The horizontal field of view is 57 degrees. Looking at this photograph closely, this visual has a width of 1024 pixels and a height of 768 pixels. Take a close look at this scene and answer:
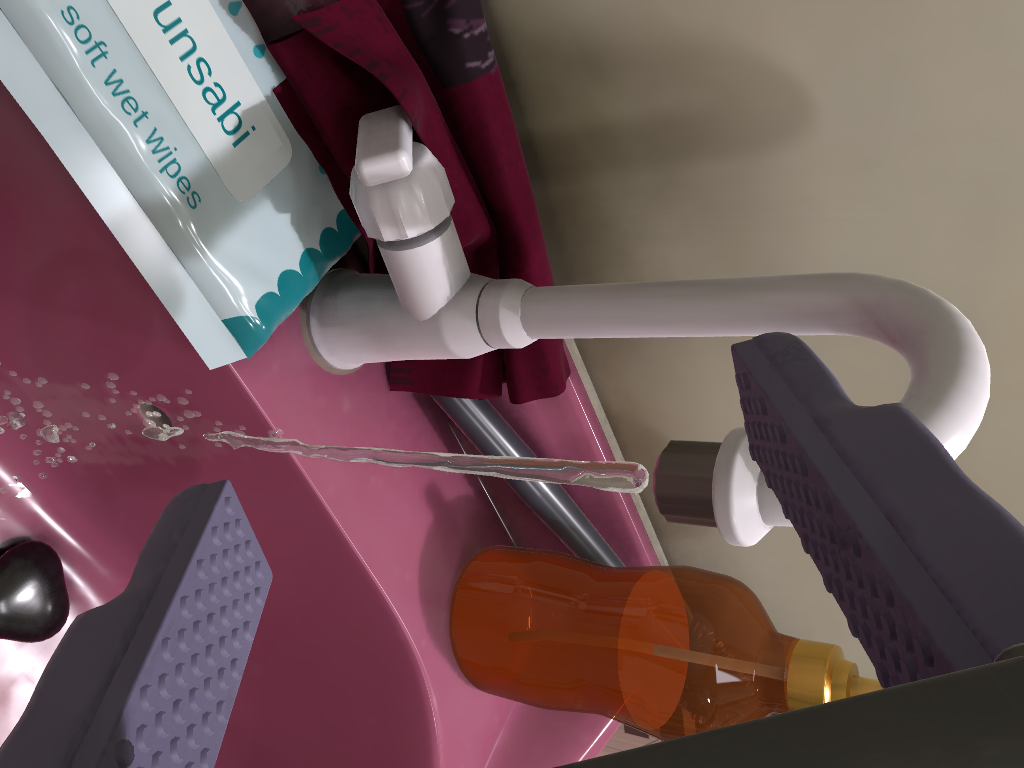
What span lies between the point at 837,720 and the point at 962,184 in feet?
0.81

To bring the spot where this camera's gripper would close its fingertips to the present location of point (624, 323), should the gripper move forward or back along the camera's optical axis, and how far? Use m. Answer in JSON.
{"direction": "forward", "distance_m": 0.122}

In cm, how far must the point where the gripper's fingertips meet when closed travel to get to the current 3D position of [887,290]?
12.8

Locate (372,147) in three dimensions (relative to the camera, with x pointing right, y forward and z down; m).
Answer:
(-0.040, 0.273, -0.068)

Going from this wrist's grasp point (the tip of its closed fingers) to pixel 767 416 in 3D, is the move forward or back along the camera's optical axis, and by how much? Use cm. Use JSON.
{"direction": "back", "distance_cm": 2.2}

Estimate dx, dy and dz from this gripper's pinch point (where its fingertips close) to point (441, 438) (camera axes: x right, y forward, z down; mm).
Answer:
(-26, 246, 10)

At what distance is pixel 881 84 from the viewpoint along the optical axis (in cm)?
25.9

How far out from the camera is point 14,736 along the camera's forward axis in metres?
0.10

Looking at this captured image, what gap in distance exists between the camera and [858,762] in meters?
0.06

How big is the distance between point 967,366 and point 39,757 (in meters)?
0.19

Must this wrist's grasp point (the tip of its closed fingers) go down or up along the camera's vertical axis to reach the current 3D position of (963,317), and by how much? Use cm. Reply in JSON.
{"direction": "up", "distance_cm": 2.8}

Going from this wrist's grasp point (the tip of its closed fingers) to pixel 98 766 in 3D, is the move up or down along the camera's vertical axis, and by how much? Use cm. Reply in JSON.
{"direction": "down", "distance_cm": 2.6}

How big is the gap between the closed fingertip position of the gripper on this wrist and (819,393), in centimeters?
5.3

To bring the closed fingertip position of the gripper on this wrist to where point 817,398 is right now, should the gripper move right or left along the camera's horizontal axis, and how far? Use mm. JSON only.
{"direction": "right", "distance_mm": 43}

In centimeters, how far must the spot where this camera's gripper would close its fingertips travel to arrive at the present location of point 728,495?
6.9

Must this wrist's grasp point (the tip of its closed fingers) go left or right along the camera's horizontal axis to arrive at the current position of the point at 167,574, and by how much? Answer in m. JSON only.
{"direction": "left", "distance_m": 0.043}

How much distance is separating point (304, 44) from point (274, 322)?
86 millimetres

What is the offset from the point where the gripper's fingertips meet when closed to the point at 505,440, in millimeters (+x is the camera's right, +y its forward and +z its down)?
(1, 233, 10)

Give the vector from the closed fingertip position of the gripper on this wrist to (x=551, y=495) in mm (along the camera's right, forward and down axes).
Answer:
(20, 246, 34)

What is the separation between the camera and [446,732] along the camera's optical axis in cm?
40.4
